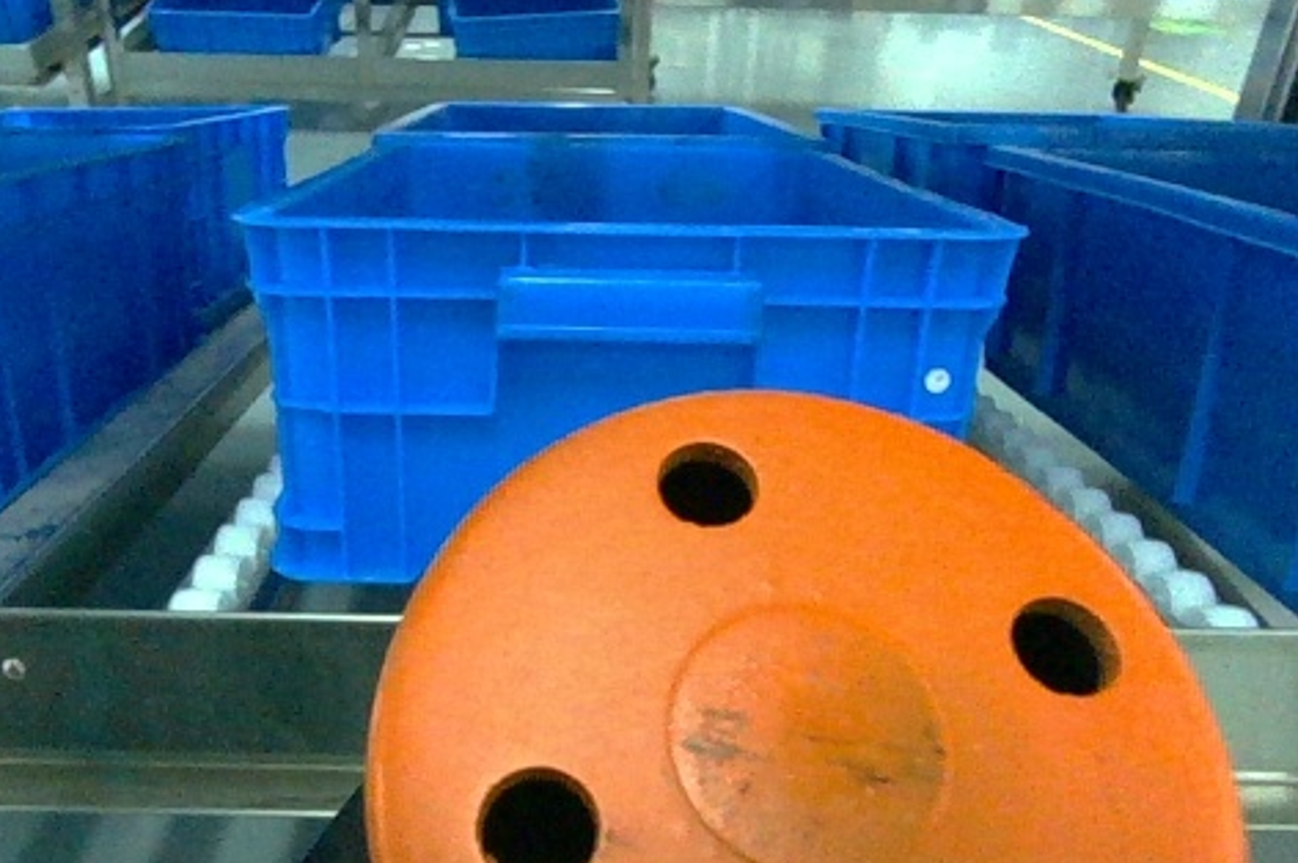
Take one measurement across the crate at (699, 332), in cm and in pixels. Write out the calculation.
Physical span: about 29.6 cm
Edges: (277, 373), (1000, 304)
Apparent span = sqrt((1000 - 277)^2 + (373 - 304)^2) = 726 px
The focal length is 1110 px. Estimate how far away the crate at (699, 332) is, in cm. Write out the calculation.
Distance from the camera = focal length * physical span / apparent span = 1110 * 29.6 / 726 = 45.3 cm
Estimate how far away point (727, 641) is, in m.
0.078
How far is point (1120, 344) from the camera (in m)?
0.650
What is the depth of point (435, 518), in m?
0.481
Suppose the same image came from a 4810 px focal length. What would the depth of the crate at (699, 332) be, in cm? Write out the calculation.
Distance from the camera = focal length * physical span / apparent span = 4810 * 29.6 / 726 = 196.1 cm
